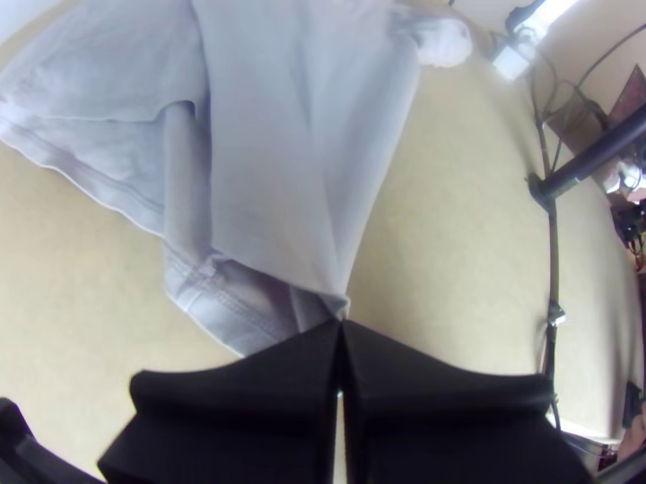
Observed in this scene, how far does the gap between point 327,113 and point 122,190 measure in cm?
14.9

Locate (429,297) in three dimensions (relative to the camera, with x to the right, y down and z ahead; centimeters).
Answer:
(7.3, 3.8, 20.1)

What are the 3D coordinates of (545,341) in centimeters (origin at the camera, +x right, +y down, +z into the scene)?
(20.3, 9.2, 22.0)

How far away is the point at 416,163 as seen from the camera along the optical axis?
252 millimetres

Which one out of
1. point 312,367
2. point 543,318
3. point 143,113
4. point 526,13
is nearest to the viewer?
point 312,367

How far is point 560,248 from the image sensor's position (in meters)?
0.284

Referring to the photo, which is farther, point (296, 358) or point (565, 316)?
point (565, 316)

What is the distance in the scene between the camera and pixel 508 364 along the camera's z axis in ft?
0.651

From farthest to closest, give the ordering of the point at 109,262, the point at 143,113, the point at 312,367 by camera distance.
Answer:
1. the point at 143,113
2. the point at 109,262
3. the point at 312,367

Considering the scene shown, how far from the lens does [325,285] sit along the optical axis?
0.472 ft

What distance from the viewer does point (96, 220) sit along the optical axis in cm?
15.2

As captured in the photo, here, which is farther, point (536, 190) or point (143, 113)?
point (536, 190)

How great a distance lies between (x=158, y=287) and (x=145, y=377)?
12.7 centimetres

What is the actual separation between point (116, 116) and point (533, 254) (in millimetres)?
383

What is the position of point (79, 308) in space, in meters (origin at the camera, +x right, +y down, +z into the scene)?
(-0.137, 0.036, 0.130)

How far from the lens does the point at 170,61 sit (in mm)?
195

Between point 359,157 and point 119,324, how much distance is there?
178 mm

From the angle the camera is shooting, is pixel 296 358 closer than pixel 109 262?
Yes

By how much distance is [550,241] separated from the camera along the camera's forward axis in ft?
0.921

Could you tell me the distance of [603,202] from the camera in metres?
0.424

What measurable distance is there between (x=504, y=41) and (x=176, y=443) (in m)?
0.674

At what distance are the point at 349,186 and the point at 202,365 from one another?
0.444 feet

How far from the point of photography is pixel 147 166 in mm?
168
